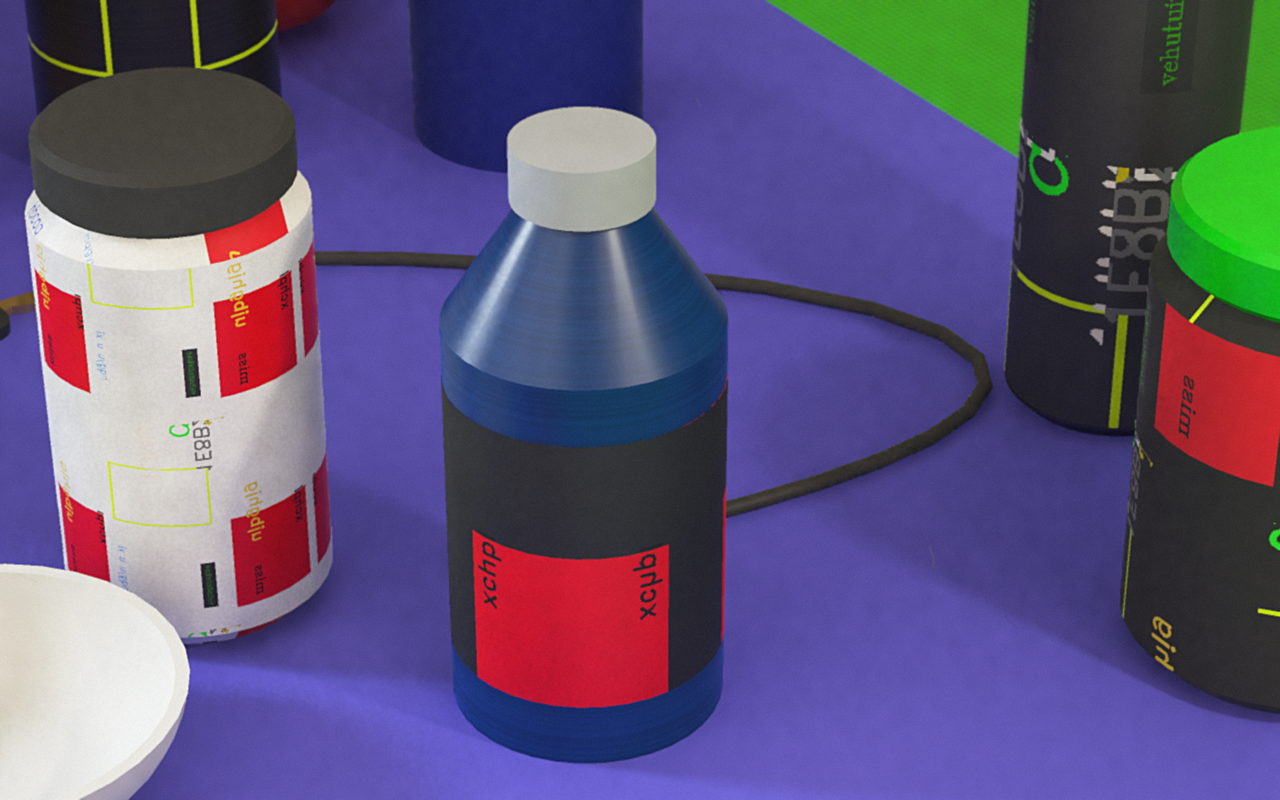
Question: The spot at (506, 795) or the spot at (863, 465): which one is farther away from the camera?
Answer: Farther: the spot at (863, 465)

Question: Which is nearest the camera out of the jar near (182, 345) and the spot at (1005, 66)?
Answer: Should be the jar near (182, 345).

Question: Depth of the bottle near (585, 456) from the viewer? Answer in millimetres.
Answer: Roughly 646 mm from the viewpoint.

